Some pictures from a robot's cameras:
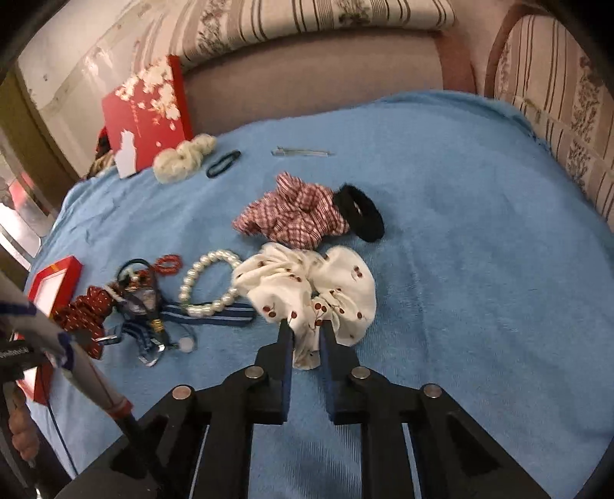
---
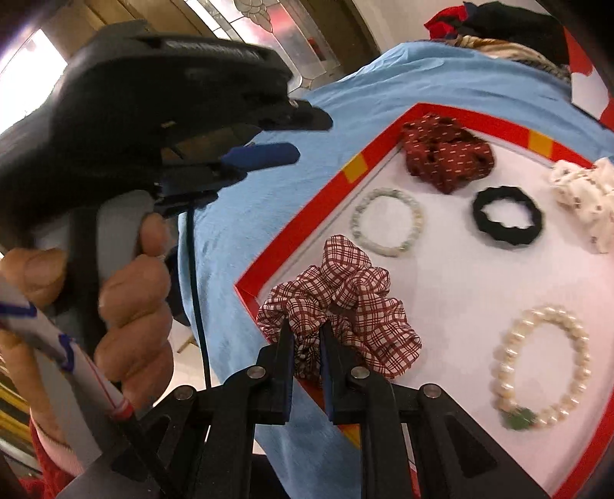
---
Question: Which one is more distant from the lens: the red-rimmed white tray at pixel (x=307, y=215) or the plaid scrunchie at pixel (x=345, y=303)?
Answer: The red-rimmed white tray is the farther one.

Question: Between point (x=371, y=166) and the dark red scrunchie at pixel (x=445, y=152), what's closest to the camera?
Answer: Pretty sure it's the dark red scrunchie at pixel (x=445, y=152).

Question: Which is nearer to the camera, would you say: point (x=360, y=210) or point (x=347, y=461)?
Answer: I'd say point (x=347, y=461).

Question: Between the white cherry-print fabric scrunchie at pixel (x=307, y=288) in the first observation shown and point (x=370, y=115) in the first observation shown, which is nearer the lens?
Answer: The white cherry-print fabric scrunchie at pixel (x=307, y=288) in the first observation shown is the nearer one.

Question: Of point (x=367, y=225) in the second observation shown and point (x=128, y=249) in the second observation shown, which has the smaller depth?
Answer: Looks like point (x=128, y=249) in the second observation shown.

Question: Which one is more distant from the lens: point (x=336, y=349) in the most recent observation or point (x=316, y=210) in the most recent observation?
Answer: point (x=316, y=210) in the most recent observation

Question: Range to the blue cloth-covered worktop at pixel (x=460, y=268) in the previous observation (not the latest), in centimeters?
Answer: About 14.8 cm from the camera.

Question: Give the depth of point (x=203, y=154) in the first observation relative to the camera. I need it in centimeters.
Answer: Around 34.3 cm.

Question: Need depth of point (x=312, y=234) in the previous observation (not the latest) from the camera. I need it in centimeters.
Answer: It's 17.6 cm away.

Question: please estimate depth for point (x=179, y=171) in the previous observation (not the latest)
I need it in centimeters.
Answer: 32.2 cm or so.

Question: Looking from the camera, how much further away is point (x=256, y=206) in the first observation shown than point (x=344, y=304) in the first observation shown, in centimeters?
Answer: Something like 7.4 cm.

